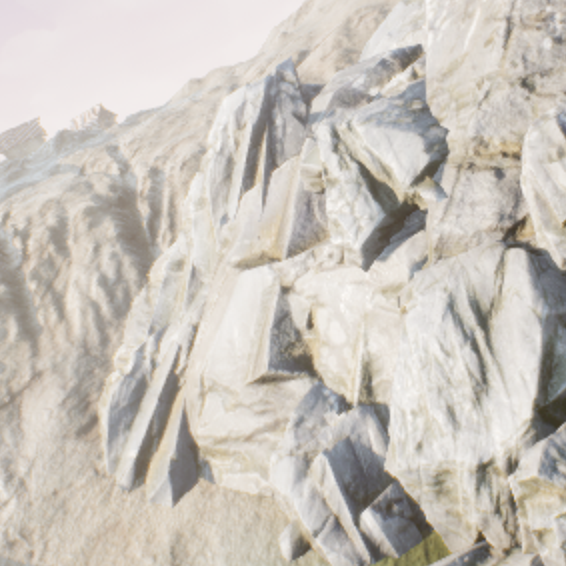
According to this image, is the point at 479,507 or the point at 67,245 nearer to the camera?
the point at 479,507

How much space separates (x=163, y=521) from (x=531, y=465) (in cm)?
1342

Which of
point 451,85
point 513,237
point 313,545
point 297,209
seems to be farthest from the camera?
point 297,209

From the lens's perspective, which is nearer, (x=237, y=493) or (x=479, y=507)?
(x=479, y=507)

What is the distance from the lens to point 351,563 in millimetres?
16571

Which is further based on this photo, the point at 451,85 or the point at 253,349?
the point at 253,349

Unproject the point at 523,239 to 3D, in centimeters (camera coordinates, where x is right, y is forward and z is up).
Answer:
(629, 1595, 116)

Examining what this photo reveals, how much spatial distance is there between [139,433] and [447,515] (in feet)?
43.9

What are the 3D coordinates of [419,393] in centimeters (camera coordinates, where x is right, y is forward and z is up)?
(338, 1567, -258)

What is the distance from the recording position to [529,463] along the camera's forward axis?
39.9 feet

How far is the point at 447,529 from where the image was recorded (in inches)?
593

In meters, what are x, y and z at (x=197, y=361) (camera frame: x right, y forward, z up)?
(-2.92, 24.52, -2.65)

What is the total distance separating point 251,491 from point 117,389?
881 centimetres

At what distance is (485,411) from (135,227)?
94.5ft

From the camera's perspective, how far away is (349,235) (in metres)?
19.7

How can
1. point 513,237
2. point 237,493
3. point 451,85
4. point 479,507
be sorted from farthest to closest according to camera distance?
1. point 237,493
2. point 451,85
3. point 513,237
4. point 479,507

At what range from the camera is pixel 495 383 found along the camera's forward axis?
14.2m

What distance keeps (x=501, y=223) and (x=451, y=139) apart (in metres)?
3.46

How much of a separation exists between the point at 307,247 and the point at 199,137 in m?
23.7

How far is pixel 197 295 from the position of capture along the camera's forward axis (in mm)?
27661

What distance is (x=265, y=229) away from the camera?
80.4ft

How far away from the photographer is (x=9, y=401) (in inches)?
1201

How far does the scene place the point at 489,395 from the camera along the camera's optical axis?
14261mm
